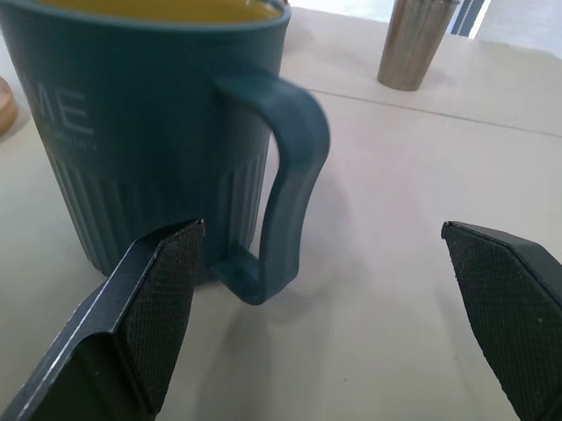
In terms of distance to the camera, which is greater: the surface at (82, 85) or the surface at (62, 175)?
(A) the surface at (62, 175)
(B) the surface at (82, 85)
A
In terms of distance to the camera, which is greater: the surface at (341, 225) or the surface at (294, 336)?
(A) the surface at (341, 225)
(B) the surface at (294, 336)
A
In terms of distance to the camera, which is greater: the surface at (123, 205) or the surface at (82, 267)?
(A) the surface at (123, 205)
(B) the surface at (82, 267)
B
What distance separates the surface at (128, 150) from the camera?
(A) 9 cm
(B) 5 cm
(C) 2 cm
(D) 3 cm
A
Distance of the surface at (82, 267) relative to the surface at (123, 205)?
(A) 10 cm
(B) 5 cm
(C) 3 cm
B
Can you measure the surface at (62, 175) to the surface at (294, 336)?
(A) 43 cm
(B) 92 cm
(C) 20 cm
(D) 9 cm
D
